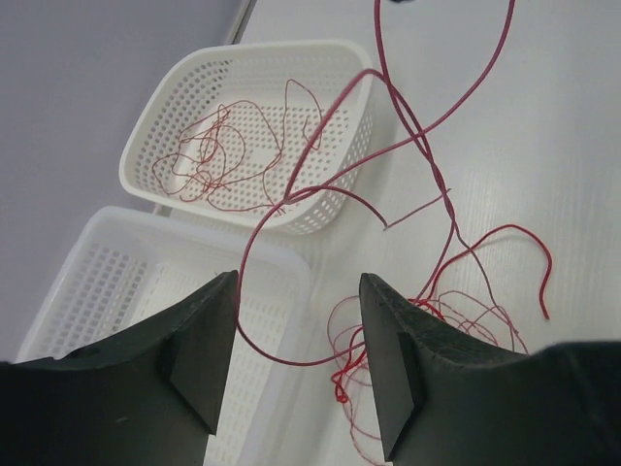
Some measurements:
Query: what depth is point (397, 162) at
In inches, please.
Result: 17.3 inches
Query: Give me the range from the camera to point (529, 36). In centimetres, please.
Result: 42.4 centimetres
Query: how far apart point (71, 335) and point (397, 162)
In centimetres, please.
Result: 45.5 centimetres
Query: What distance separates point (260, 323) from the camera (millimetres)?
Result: 433 millimetres
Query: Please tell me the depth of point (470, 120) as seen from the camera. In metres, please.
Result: 0.418 metres
